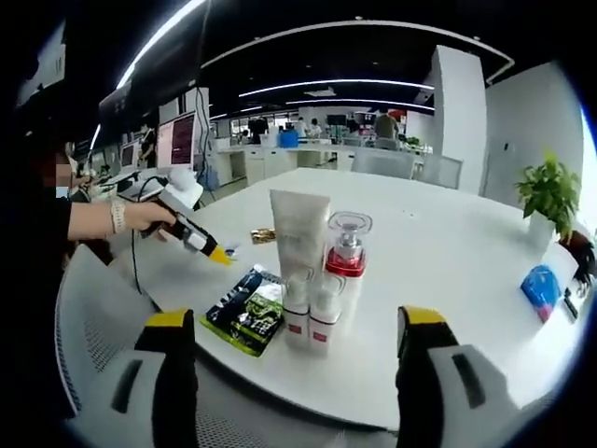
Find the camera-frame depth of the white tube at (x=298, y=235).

18.1 centimetres

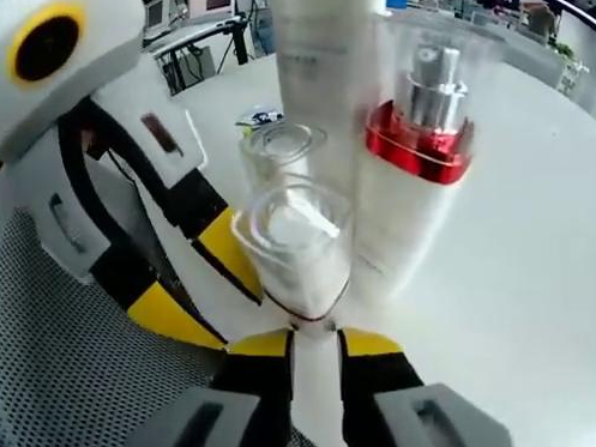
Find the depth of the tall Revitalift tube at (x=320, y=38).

7.1 centimetres

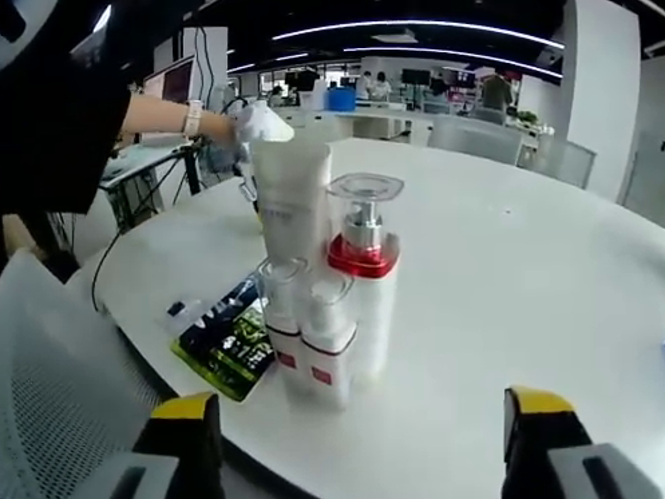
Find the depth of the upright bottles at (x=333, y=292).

14.5 centimetres

